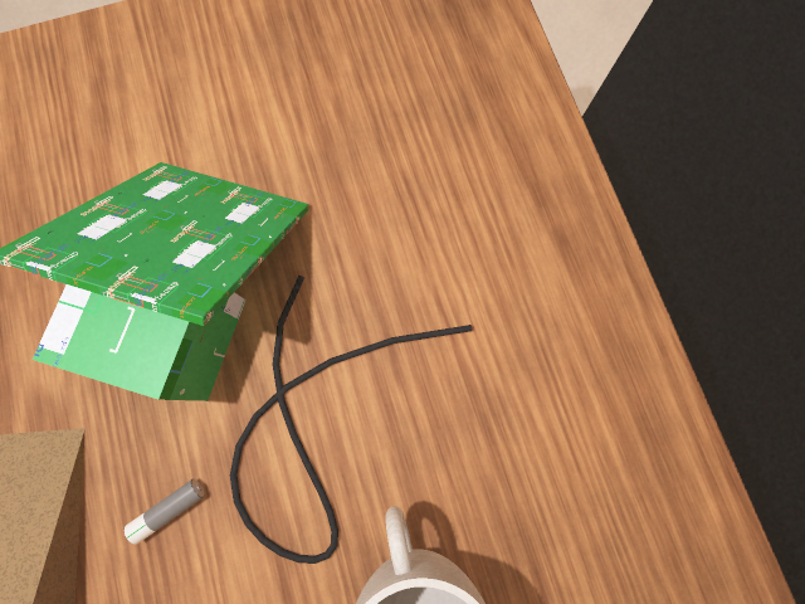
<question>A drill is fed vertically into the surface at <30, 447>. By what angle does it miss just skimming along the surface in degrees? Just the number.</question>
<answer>68</answer>
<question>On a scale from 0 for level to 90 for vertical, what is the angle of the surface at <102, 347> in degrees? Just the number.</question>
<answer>0</answer>
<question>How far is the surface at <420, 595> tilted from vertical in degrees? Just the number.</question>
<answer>90</answer>
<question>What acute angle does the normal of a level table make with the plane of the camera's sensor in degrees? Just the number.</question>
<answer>78</answer>
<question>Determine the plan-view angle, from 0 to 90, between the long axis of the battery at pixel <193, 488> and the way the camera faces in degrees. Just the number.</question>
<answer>56</answer>
